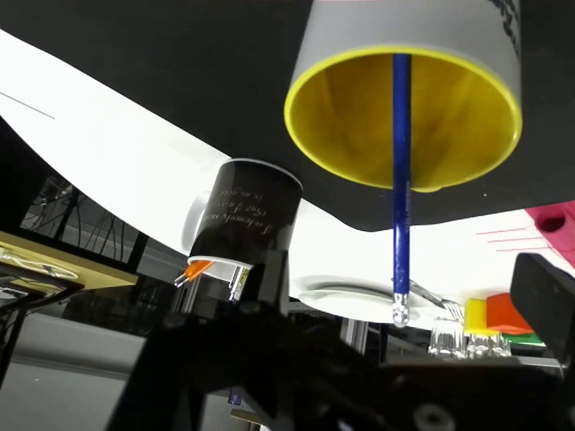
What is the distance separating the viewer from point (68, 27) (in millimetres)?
279

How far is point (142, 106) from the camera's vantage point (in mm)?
348

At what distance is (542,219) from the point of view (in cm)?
35.6

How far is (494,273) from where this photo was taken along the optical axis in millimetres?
537

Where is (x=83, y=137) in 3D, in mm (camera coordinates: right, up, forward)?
(-202, 78, 426)

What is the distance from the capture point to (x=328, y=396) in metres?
0.081

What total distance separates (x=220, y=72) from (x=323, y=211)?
218 mm

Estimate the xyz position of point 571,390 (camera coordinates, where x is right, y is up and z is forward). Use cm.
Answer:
(5.3, -3.3, 7.3)

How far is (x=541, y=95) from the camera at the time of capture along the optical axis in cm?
23.4

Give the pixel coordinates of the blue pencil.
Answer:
(402, 204)

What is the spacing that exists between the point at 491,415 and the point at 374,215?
37.4 cm

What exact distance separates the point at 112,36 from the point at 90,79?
2.58 inches

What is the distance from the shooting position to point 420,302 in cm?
74.0

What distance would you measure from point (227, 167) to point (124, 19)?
158 millimetres

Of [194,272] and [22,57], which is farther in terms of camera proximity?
[194,272]

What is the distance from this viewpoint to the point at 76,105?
1.216 ft

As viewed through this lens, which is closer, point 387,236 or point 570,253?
point 570,253

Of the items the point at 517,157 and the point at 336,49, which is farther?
the point at 517,157
